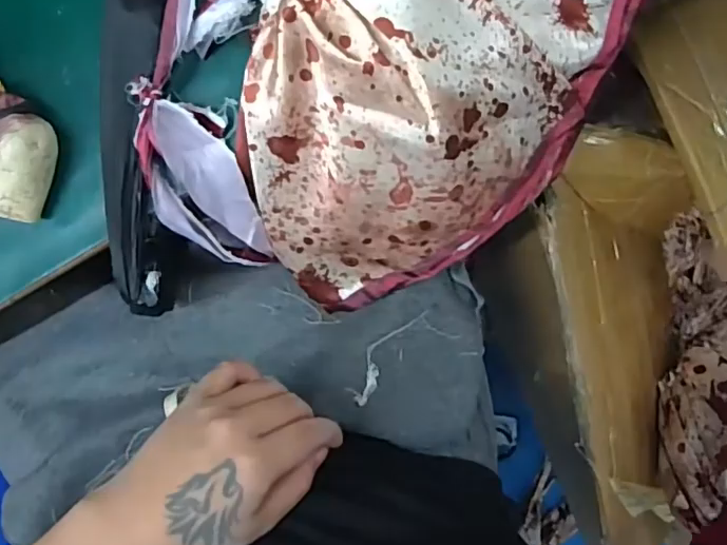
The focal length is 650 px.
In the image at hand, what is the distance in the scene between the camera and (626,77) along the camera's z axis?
0.541 m

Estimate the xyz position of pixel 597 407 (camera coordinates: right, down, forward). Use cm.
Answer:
(21.1, 12.6, 55.7)

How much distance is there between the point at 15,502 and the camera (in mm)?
454

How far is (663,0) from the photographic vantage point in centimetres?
49.4

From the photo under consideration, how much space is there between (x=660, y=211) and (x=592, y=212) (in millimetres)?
152

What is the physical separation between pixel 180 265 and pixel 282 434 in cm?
17.1

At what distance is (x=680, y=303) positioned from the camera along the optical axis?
0.735 metres

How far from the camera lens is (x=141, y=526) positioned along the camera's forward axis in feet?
1.002

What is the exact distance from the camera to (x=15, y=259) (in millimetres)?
364

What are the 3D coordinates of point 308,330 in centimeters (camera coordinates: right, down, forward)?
(-3.7, 4.0, 44.2)

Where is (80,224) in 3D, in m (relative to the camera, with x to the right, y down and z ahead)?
(-0.167, -0.025, 0.359)

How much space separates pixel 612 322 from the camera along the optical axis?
1.946 ft

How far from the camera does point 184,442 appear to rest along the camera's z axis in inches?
12.55

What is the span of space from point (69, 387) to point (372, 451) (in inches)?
9.65

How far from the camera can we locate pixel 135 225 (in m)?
0.349
